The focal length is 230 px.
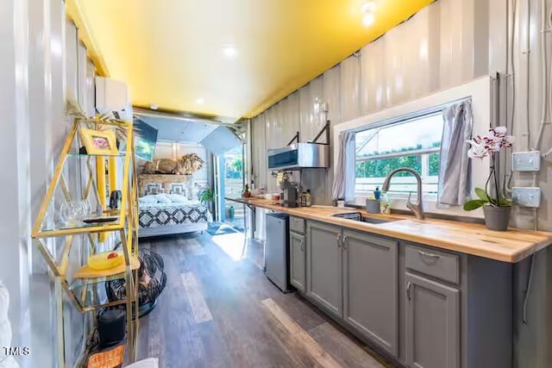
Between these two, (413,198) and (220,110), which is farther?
(220,110)

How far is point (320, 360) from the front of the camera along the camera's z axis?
1631 millimetres

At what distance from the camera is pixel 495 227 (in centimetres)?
140

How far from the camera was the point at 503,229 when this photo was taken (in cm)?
138

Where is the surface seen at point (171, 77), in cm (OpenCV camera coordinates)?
(-139, -142, 308)

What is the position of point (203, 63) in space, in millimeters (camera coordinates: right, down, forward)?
(-862, -1429, 2742)

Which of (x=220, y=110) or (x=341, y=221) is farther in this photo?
(x=220, y=110)

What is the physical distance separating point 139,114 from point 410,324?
5.13 m

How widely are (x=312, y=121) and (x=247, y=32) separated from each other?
1.46 metres

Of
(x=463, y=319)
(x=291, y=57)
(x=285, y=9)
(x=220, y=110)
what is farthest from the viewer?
(x=220, y=110)

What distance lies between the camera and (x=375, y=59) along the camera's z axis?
7.59ft

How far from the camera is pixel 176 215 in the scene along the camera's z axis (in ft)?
16.9

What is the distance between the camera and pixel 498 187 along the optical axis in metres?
1.50

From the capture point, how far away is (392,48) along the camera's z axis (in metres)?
2.15

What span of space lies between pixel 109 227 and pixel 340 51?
8.65ft

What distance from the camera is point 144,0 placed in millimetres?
1785

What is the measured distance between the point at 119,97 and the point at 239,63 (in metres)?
1.34

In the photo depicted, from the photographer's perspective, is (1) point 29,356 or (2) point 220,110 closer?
(1) point 29,356

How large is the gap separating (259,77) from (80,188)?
2.40 metres

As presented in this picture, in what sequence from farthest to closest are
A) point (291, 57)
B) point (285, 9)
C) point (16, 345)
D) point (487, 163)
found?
1. point (291, 57)
2. point (285, 9)
3. point (487, 163)
4. point (16, 345)

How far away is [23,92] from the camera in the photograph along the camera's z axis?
1050 millimetres

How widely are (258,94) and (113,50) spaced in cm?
195

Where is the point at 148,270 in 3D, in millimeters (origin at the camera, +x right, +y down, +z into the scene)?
(-1413, 958, 2574)
